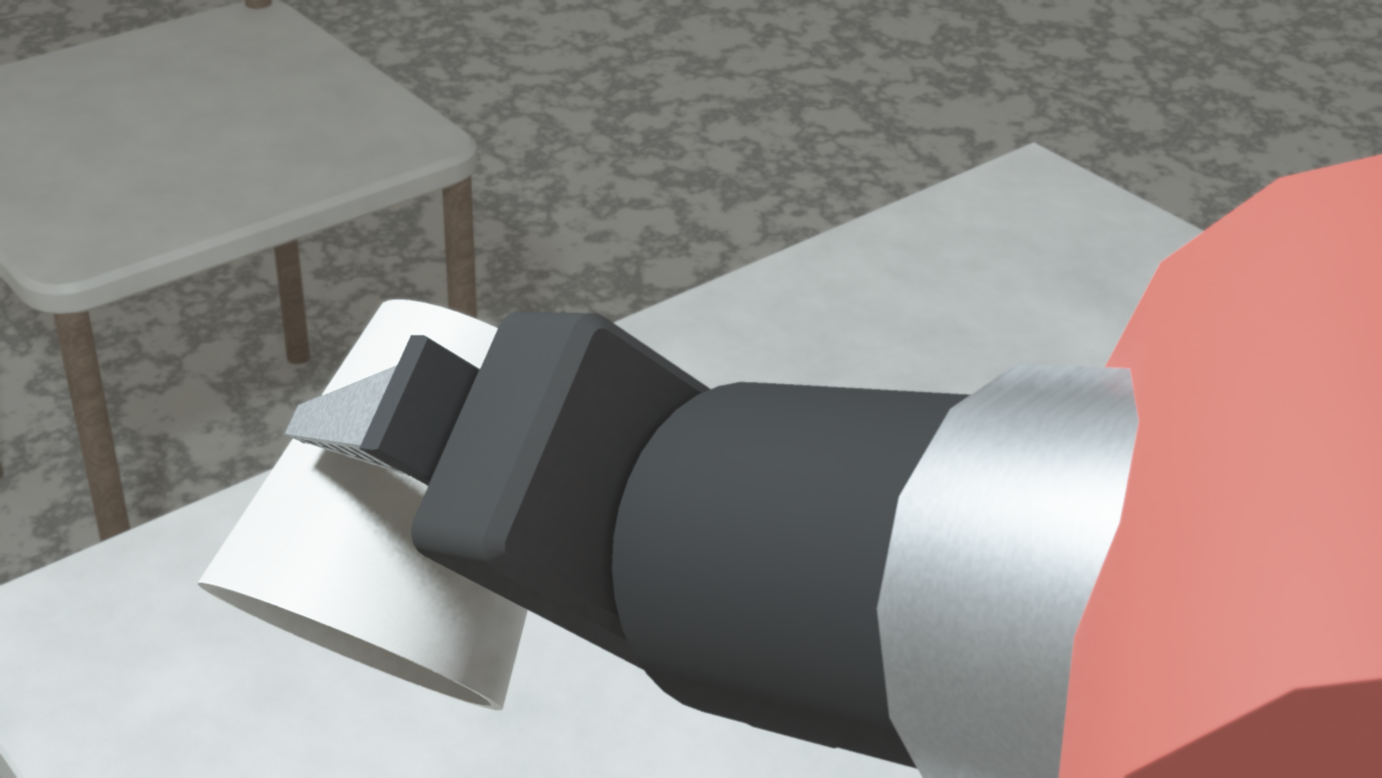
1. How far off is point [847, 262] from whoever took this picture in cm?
116.0 centimeters
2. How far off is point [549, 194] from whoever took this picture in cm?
253.6 centimeters
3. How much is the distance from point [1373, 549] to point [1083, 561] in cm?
5.5 centimeters
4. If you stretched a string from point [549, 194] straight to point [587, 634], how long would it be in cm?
220.9 centimeters
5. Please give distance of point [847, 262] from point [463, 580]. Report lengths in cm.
77.7 centimeters
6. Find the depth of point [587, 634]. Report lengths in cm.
35.6 centimeters
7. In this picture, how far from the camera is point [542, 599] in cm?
33.5 centimeters
